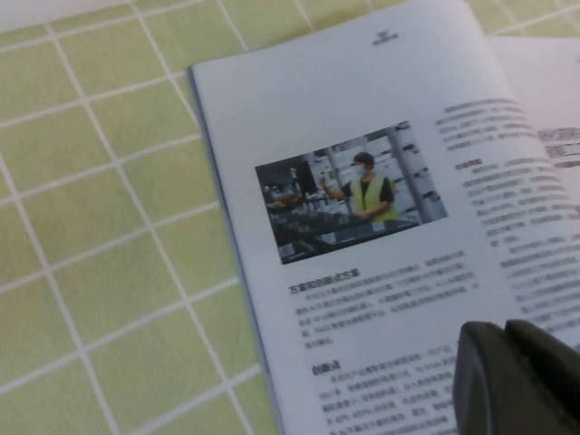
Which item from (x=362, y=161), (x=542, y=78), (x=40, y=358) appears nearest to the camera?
(x=40, y=358)

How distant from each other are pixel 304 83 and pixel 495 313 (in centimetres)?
18.1

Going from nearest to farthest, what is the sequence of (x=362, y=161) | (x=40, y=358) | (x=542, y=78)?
(x=40, y=358)
(x=362, y=161)
(x=542, y=78)

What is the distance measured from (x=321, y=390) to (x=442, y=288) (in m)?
0.081

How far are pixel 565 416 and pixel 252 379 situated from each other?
19.8 cm

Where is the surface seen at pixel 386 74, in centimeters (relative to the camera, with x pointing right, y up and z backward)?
(6.4, 9.6, -35.2)

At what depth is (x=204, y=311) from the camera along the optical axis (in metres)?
0.273

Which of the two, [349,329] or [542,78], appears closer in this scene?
[349,329]

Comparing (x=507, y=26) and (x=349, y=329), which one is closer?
(x=349, y=329)

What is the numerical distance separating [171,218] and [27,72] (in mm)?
125

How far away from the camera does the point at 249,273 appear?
0.935 ft

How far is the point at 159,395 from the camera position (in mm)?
251

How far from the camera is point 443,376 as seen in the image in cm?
26.3

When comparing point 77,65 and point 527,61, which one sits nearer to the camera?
point 77,65

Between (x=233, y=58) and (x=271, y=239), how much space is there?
0.131 m

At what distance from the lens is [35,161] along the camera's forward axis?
11.64 inches

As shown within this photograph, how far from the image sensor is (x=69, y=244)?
278mm

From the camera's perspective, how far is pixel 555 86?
38.3cm

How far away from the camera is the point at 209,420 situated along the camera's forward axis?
0.818 ft

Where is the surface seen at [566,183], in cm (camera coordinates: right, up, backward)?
(16.7, 2.5, -32.9)

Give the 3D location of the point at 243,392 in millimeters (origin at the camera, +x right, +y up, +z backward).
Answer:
(-20, -79, -257)

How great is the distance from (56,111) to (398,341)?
225mm

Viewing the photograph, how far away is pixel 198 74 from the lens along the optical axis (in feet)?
1.121
